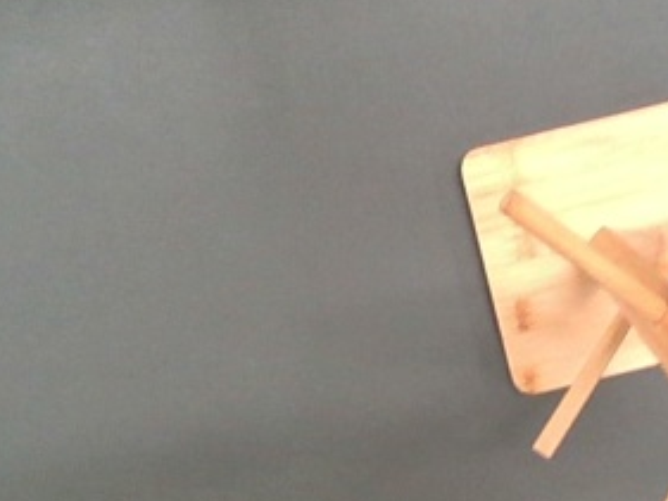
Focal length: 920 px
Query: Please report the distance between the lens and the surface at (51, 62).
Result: About 59.9 cm.
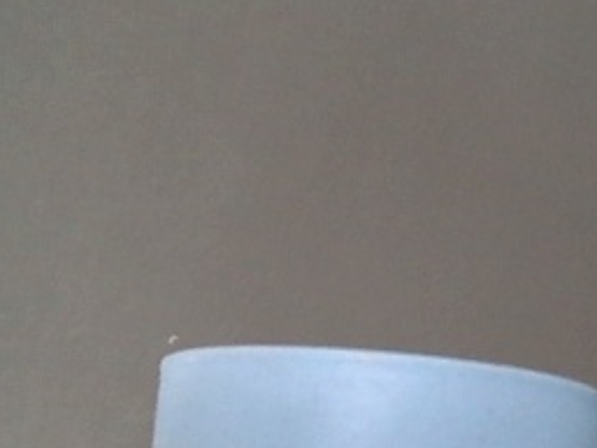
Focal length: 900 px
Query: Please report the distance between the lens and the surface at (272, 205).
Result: About 53.8 cm.
